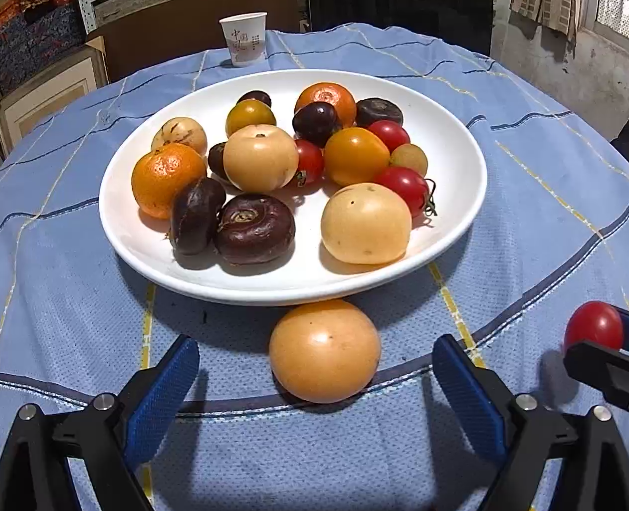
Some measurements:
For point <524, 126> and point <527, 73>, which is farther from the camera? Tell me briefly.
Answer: Point <527, 73>, by depth.
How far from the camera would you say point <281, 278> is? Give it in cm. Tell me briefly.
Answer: Its depth is about 14.5 cm.
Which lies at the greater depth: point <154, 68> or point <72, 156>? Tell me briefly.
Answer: The farther one is point <154, 68>.
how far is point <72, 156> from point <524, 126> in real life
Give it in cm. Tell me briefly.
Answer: approx 53.0 cm
